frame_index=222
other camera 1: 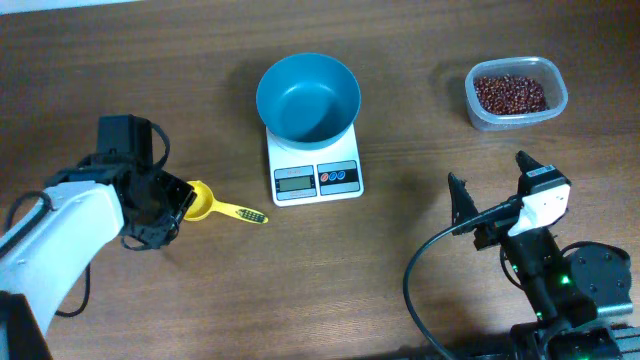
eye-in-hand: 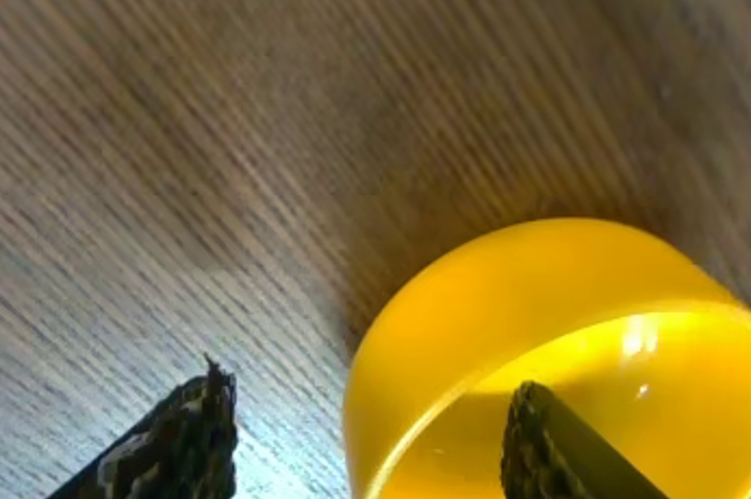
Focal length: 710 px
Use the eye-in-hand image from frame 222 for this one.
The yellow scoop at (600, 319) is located 3.3 centimeters from the end effector's fingertips.
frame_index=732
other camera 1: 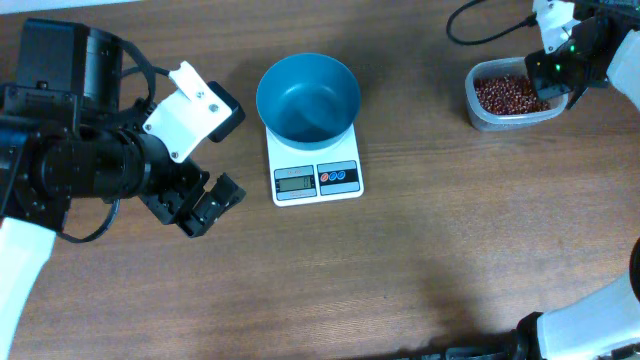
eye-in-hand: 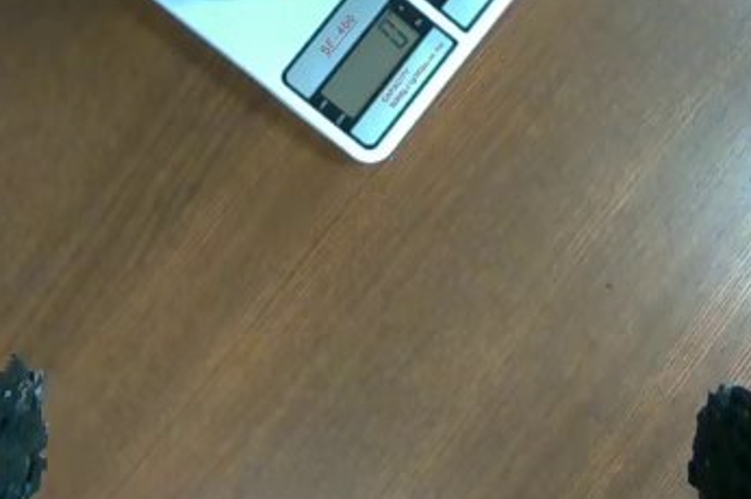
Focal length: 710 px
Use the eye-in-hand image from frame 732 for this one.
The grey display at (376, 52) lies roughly 25.4 centimeters from the fingertips.
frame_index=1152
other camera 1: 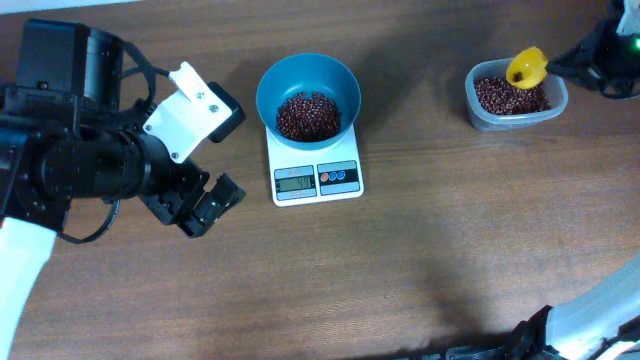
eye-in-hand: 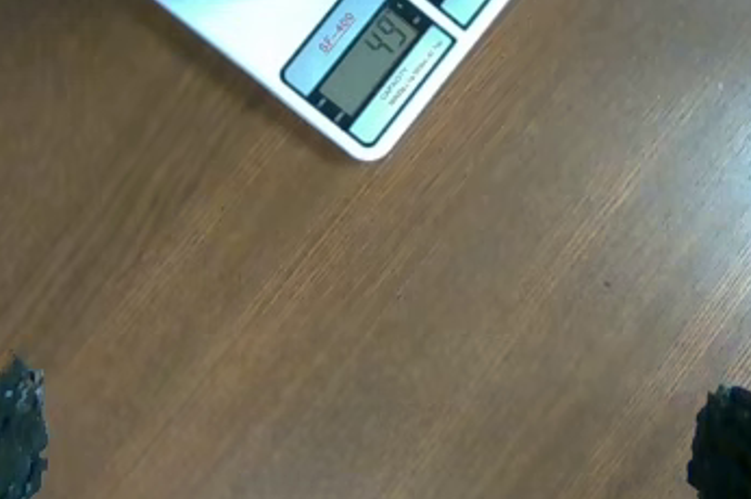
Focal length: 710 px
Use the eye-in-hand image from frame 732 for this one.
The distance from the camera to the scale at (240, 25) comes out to 32.8 centimeters.
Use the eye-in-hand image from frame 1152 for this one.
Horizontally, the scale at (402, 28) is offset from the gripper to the right.
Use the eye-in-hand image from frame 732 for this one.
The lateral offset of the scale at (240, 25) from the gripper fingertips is 6.5 centimeters to the left.
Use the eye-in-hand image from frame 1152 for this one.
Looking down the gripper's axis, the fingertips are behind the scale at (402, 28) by 25.8 centimeters.
